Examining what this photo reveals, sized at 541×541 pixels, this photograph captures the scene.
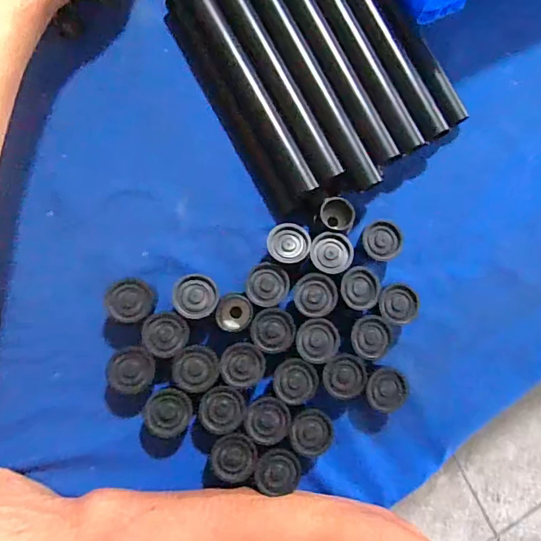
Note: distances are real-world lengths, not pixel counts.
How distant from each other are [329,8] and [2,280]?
0.36 m

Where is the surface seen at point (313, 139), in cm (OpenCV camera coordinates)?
(3.7, -11.1, 35.7)

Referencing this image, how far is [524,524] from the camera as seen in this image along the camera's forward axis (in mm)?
1056

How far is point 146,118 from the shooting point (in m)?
0.40

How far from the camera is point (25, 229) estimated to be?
15.12 inches

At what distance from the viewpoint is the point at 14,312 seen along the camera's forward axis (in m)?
0.38

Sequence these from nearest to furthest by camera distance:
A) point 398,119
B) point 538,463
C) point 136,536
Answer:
1. point 136,536
2. point 398,119
3. point 538,463

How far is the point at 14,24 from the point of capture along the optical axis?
0.29 metres

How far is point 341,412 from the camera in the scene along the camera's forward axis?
382mm

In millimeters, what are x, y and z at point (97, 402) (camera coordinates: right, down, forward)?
(-140, 107, 379)

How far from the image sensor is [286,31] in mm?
365

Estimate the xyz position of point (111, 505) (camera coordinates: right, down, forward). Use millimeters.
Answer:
(-115, 172, 345)

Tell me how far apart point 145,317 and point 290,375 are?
0.404 feet

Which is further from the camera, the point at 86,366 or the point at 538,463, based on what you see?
the point at 538,463

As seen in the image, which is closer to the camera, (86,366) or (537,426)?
(86,366)

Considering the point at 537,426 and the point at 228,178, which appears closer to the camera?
the point at 228,178

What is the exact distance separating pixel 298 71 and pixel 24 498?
391 millimetres

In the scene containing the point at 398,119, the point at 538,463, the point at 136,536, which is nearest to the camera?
the point at 136,536

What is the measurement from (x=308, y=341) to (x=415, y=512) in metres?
0.92

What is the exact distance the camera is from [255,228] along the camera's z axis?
0.39 metres

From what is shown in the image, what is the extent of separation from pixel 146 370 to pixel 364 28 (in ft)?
1.11

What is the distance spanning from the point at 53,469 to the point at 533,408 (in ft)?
3.58

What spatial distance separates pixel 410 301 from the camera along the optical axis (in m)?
0.36
